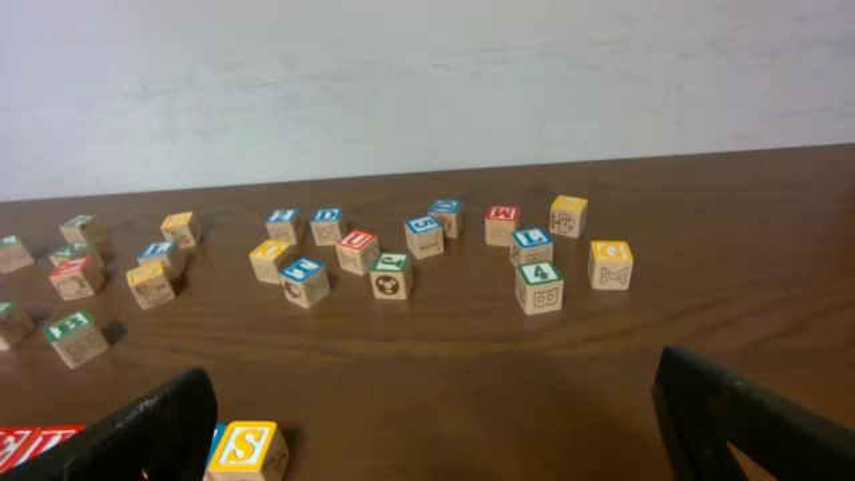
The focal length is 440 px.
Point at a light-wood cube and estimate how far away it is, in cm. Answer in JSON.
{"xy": [609, 261], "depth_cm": 35.7}
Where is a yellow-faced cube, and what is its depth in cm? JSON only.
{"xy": [150, 285], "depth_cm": 40.0}
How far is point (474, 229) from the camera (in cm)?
47.5
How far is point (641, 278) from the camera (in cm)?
37.7
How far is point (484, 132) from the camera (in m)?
0.599
